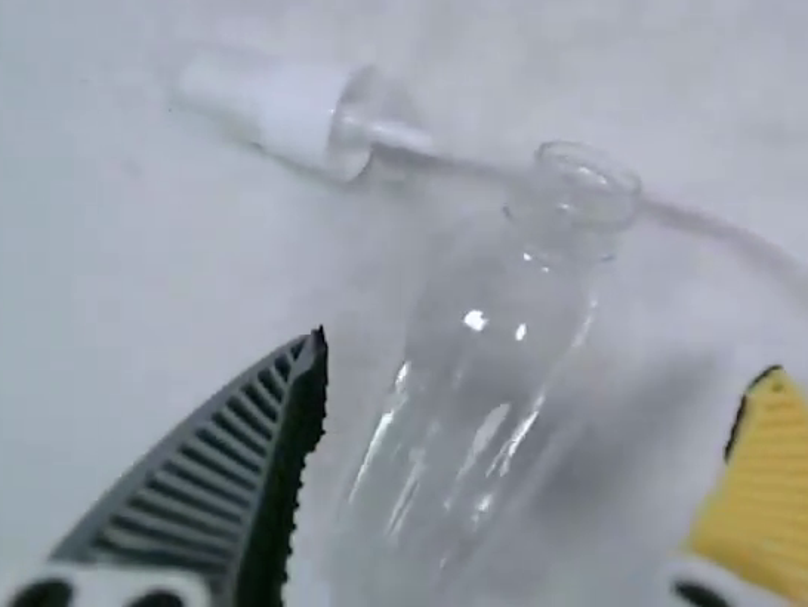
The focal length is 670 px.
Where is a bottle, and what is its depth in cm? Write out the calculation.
Location: (472, 415)
Edge pixels: (404, 354), (575, 419)
Size in the image = sqrt((575 - 404)^2 + (419 - 354)^2) = 183 px
Actual size: about 4.5 cm
Distance = focal length * actual size / size in the image = 670 * 4.5 / 183 = 16.5 cm
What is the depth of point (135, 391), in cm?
24.2
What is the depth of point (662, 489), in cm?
15.3
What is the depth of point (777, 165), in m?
0.12
